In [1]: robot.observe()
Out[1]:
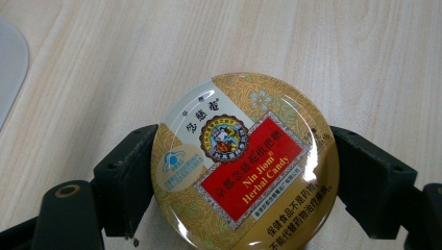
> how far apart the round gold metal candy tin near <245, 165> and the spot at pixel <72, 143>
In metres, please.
Approximately 0.084 m.
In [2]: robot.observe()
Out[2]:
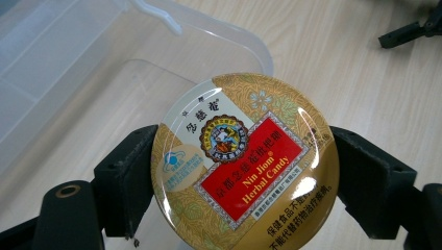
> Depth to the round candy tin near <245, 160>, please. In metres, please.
Approximately 0.081 m.
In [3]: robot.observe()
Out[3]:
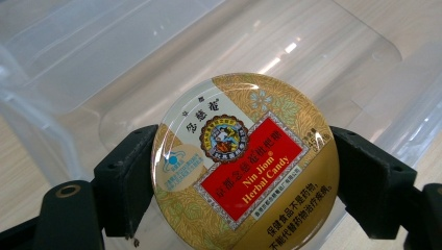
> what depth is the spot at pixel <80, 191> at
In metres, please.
Approximately 0.062 m.
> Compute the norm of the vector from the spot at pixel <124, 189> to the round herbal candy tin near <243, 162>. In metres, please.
Approximately 0.039 m.
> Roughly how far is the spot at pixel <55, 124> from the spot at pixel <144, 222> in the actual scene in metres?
Approximately 0.132 m.
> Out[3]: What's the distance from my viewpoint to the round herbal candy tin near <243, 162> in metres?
Approximately 0.080 m.
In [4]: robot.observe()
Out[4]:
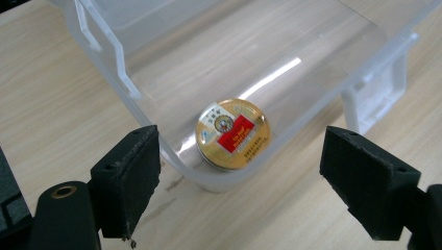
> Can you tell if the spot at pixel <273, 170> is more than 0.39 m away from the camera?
No.
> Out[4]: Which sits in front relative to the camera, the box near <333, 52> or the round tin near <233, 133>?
The round tin.
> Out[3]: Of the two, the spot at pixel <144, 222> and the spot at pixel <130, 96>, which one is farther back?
The spot at pixel <130, 96>.
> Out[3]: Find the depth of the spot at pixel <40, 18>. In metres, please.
Approximately 0.261 m.
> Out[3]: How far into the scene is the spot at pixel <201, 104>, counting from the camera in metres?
Approximately 0.084 m.
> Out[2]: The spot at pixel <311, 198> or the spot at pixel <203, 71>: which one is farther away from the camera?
The spot at pixel <203, 71>.
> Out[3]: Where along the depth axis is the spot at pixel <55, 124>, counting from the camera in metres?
Approximately 0.222 m.
